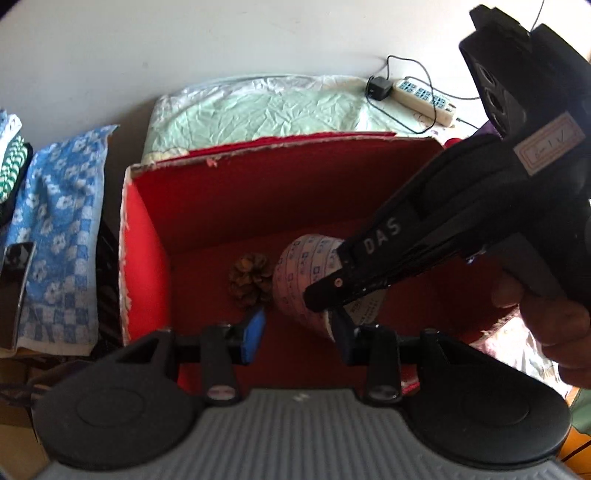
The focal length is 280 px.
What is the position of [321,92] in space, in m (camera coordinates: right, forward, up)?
(0.038, 0.511, 0.323)

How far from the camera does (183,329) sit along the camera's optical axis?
0.241m

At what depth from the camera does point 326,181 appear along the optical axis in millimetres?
257

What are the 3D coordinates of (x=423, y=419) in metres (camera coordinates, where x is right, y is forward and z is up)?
(0.027, 0.048, -0.038)

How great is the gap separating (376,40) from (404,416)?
69.4cm

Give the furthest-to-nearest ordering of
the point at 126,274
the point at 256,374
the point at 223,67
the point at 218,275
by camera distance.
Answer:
the point at 223,67, the point at 218,275, the point at 256,374, the point at 126,274

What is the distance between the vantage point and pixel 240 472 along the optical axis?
36 mm

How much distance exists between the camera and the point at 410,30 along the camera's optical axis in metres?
0.470

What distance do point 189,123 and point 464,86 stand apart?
79.6 centimetres

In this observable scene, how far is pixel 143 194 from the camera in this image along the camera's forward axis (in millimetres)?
191

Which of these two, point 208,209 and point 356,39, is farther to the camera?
point 356,39

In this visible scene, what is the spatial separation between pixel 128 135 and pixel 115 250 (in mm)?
270

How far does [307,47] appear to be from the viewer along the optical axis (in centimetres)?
47.8

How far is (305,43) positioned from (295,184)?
0.434 m

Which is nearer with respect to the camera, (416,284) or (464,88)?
(416,284)

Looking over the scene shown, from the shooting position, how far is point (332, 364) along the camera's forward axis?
0.803 ft

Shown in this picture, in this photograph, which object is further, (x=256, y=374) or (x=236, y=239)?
(x=236, y=239)

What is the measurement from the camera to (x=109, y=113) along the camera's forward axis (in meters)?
0.440

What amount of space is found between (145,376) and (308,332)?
0.210m

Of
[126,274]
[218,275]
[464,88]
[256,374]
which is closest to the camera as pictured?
[126,274]

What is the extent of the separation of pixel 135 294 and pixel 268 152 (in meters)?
0.139

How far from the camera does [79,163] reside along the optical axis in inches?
13.50

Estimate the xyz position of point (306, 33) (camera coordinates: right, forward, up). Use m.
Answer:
(0.008, 0.446, 0.445)
